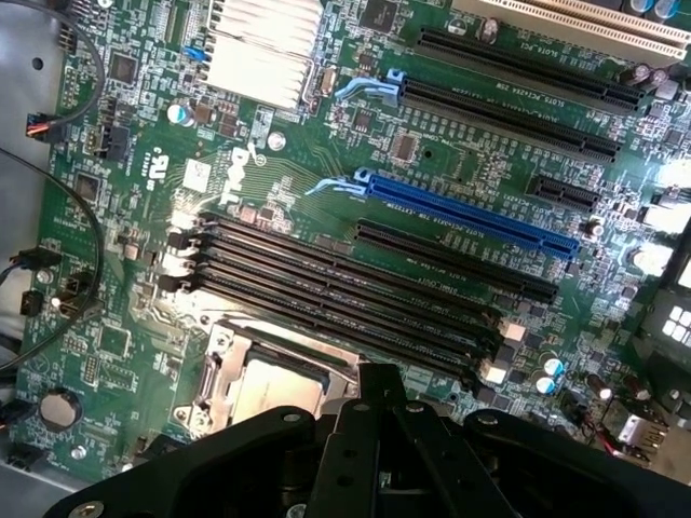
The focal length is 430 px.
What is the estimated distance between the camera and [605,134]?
17.1 centimetres

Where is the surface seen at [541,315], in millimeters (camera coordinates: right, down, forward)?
(87, 23, 187)

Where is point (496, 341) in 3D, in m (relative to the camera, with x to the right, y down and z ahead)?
(0.064, 0.033, 0.180)

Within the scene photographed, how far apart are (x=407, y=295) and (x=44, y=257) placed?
0.580 ft

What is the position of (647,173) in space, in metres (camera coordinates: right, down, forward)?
(0.124, -0.037, 0.172)

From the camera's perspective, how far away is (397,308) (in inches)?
7.59

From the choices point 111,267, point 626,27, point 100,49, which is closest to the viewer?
point 626,27

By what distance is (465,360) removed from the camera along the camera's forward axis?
192 mm

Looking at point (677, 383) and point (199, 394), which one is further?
point (199, 394)

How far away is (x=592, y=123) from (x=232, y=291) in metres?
0.170

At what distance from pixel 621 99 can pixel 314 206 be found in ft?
0.422

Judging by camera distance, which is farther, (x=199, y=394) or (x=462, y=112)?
(x=199, y=394)

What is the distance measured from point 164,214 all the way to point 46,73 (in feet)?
0.313

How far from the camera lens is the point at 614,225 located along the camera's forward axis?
0.177 metres

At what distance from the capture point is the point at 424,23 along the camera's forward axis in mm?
171

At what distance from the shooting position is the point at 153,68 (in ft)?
0.619

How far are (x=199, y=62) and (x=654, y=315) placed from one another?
224 mm

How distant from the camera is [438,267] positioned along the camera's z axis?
0.184m

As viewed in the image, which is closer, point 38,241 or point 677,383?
point 677,383

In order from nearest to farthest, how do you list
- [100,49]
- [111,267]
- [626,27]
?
[626,27] → [100,49] → [111,267]

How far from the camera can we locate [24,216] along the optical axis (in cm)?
23.0

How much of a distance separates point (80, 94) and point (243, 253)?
0.106m

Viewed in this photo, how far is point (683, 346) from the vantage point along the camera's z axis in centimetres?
15.8
